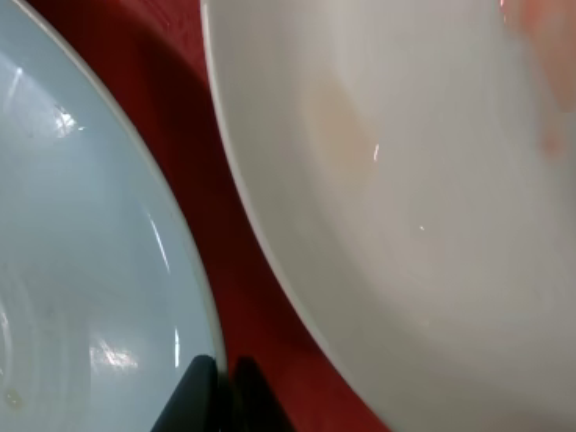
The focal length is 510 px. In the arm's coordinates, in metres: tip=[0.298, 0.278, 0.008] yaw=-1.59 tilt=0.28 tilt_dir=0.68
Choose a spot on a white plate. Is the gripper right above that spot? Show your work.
White plate: pixel (507, 288)
Going straight down, the gripper lands at: (233, 346)
Gap right in the picture: about 0.051 m
Gap up in the picture: about 0.017 m
Picture right, in the arm's axes = (cos(yaw), sin(yaw)) = (cos(-1.59), sin(-1.59)) = (-0.019, -1.000)
Picture up, in the arm's axes = (-sin(yaw), cos(yaw)) = (1.000, -0.019)
Move = gap right * picture right + gap up * picture up = 0.051 * (-0.019, -1.000) + 0.017 * (1.000, -0.019) = (0.016, -0.051) m
New position = tip + move = (0.298, 0.278) + (0.016, -0.051) = (0.314, 0.227) m
Distance to move = sqrt(0.016^2 + (-0.051)^2) = 0.053 m
Lined up (within 0.02 m)? 0.053 >= 0.02, so no
